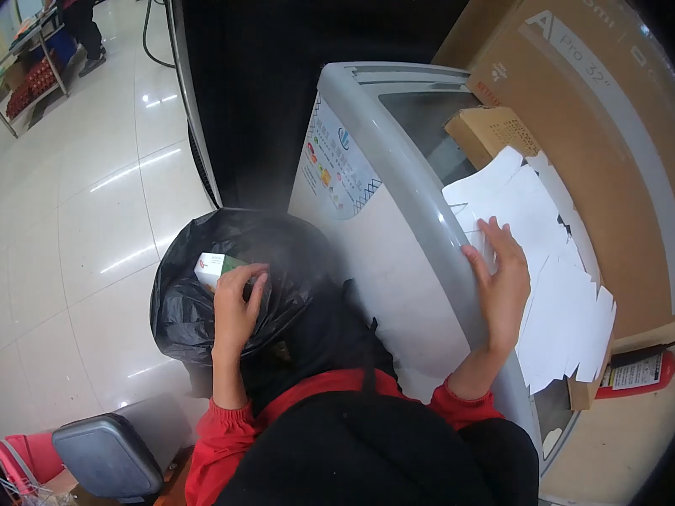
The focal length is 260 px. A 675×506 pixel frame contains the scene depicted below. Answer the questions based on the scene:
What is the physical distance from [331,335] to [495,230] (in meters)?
0.336

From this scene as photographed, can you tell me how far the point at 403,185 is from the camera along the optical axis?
0.338m

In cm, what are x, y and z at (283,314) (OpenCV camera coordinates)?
(-9.3, 10.7, 43.7)

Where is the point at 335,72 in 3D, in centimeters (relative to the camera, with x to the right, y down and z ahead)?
(0.3, -29.1, 34.8)

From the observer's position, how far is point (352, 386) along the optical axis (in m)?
0.385

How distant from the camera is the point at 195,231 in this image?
1.770 ft

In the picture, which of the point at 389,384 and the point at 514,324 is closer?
the point at 514,324

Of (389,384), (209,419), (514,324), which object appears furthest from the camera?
(389,384)

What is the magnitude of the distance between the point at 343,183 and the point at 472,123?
260mm

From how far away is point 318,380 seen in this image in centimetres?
42.2

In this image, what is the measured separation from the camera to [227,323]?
1.028ft

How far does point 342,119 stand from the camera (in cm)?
37.9

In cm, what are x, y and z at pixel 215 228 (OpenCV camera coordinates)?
(-28.9, -5.9, 57.3)

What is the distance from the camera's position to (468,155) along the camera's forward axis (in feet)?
1.244

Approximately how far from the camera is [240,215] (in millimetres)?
571

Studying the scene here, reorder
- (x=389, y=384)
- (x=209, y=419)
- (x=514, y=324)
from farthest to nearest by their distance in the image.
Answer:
(x=389, y=384), (x=209, y=419), (x=514, y=324)

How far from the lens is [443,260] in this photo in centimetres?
32.7

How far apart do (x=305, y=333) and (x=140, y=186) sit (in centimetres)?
108.9

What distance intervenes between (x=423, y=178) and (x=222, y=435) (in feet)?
1.493

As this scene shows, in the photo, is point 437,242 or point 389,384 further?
point 389,384

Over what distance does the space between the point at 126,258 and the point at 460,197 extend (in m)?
1.251

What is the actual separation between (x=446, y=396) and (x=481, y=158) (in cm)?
37.1
